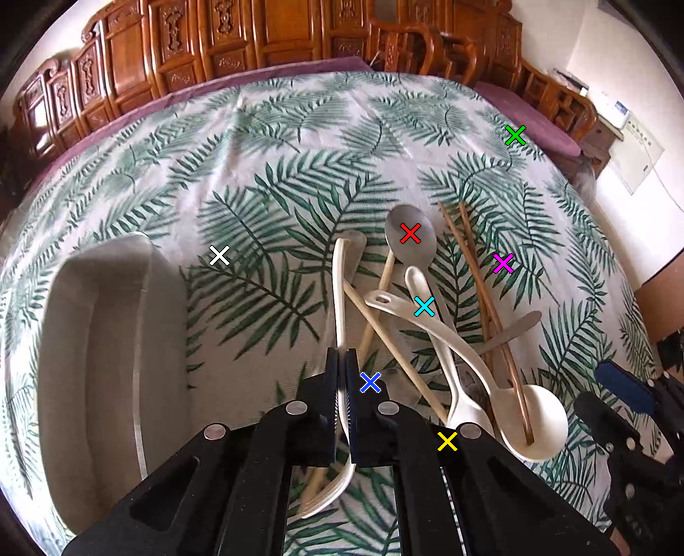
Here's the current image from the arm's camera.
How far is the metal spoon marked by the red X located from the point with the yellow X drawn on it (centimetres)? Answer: 15.3 cm.
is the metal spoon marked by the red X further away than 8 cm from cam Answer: Yes.
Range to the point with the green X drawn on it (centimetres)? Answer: 32.6 cm.
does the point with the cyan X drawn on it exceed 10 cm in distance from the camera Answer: Yes.
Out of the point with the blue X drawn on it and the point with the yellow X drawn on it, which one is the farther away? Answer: The point with the blue X drawn on it.
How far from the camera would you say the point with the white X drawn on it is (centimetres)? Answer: 18.7 cm.
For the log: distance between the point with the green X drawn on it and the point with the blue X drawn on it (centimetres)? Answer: 48.4 cm.
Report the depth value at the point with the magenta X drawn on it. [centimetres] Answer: 19.5 cm.
